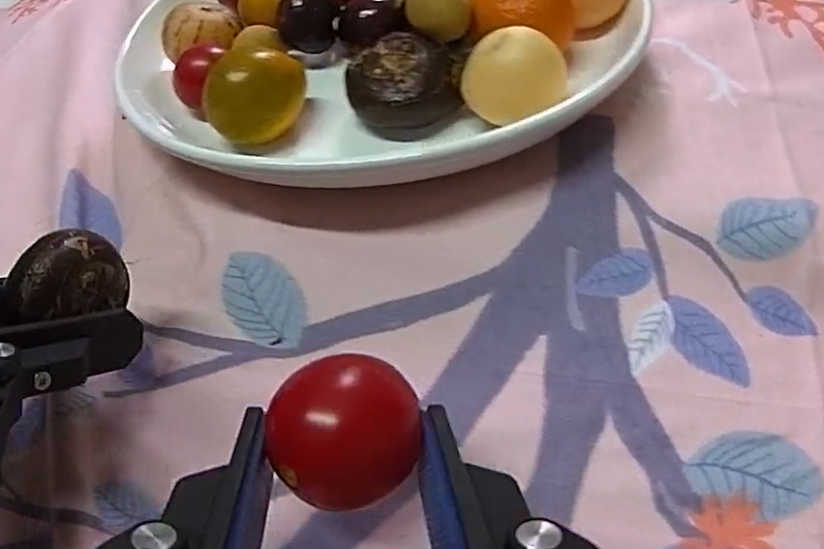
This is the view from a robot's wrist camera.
(1) From where this photo was taken, how far away is the red tomato at (x=345, y=432), in inches? Answer in JSON.
Solution: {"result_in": 4.1}
(2) How wide is the red tomato at (x=345, y=432), for grasping purposes, in inches? Answer in JSON.
Solution: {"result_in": 1.2}
